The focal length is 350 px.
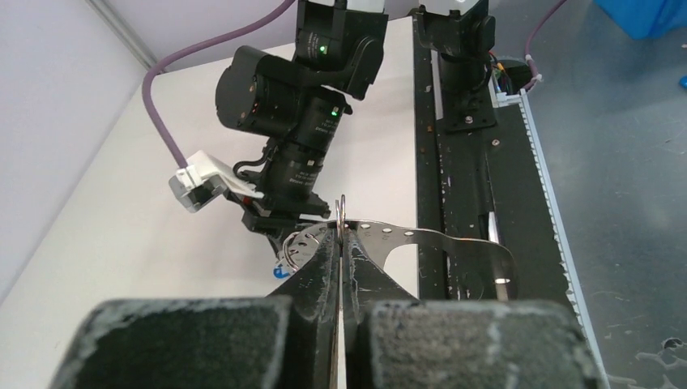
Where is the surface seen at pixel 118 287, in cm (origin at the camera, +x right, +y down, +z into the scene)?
(-35.4, 14.3, 53.9)

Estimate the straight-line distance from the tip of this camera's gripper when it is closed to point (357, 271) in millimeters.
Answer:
54

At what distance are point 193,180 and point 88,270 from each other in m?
0.429

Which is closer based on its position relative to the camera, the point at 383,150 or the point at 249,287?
the point at 249,287

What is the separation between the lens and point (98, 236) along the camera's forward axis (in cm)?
62.1

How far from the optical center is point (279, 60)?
0.911 ft

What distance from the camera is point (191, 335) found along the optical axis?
0.032 m

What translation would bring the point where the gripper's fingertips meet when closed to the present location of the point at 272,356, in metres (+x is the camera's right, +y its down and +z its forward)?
(-0.005, -0.003, -0.118)

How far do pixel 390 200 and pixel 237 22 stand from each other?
24.79 inches

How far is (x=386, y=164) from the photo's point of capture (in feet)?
1.693

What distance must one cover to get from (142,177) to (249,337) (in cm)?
75.4

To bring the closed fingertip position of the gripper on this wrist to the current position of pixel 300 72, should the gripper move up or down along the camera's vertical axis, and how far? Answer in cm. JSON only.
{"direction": "up", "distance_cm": 12.2}

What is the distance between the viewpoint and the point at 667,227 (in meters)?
0.354

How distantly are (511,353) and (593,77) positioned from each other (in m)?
0.594

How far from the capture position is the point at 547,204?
0.404 metres

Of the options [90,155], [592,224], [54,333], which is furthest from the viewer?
[90,155]

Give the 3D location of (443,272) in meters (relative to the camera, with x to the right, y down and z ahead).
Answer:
(0.114, 0.089, 0.404)

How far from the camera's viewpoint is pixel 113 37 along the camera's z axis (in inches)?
33.38

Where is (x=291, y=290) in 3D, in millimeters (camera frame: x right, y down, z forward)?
(-13, 23, 83)

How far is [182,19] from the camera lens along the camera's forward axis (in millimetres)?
830

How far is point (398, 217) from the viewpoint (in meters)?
0.461

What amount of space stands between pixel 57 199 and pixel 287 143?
2.126 feet

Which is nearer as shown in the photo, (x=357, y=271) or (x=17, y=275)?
(x=357, y=271)

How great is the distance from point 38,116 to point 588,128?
0.950 m

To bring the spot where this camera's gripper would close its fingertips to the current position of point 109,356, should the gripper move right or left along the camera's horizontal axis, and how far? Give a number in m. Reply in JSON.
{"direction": "left", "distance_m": 0.019}

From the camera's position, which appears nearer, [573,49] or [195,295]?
[195,295]

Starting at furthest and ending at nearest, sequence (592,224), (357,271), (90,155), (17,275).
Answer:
(90,155) → (17,275) → (592,224) → (357,271)
